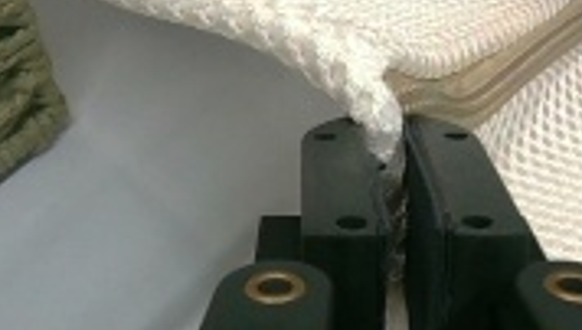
Q1. Find the distance between point column 40, row 312 and the camera.
A: 8.7 in
B: 5.8 in
A1. B

Q2. Find the distance between point column 537, row 272 and the camera.
A: 2.8 in
B: 4.1 in
C: 5.9 in
D: 8.7 in
A2. A

Q3. Find the distance between point column 508, row 76 and the camera.
A: 6.8 in
B: 12.7 in
A3. A

Q4. Find the distance between point column 76, row 96 and the camera.
A: 7.1 in
B: 10.5 in
A4. A

Q5. Find the distance between point column 344, row 217 and the camera.
A: 3.2 in
B: 6.6 in
A5. A

Q6. Find the distance between point column 338, row 47 and the camera.
A: 6.4 in
B: 4.1 in
A6. B

